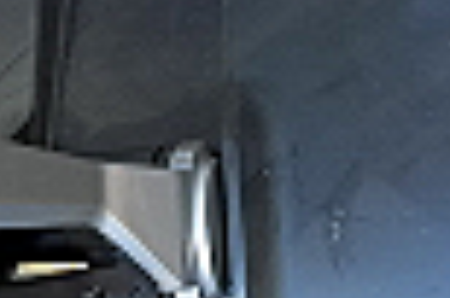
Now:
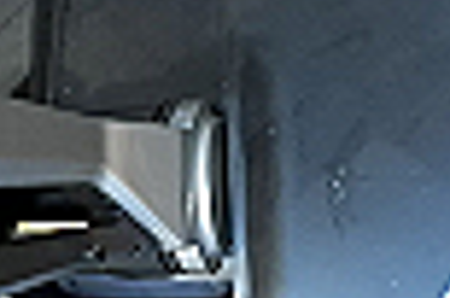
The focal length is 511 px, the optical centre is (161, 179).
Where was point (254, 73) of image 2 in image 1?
[250, 115]
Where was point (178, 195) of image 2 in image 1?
[177, 236]
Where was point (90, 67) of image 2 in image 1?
[90, 109]
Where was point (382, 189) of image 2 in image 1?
[379, 230]
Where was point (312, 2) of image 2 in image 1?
[306, 48]
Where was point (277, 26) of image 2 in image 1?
[272, 70]
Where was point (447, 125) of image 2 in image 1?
[440, 166]
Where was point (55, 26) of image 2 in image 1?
[57, 70]
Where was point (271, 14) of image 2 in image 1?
[266, 59]
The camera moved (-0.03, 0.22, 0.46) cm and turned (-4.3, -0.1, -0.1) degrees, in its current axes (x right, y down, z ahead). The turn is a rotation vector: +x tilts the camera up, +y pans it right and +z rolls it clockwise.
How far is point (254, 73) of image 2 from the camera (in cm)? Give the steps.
In image 1: (250, 115)
Lens distortion: small
Corrected for the turn = (250, 115) rotated by (4.3, 0.1, 0.1) degrees = (252, 76)
Parallax in y = 76 - 73 = 3 px, too small to triangulate
Depth ≈ 40.2 cm
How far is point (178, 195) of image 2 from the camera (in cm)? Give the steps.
In image 1: (177, 236)
Lens distortion: small
Corrected for the turn = (177, 236) rotated by (4.3, 0.1, 0.1) degrees = (178, 197)
Parallax in y = 197 - 195 = 2 px, too small to triangulate
Depth ≈ 32.0 cm
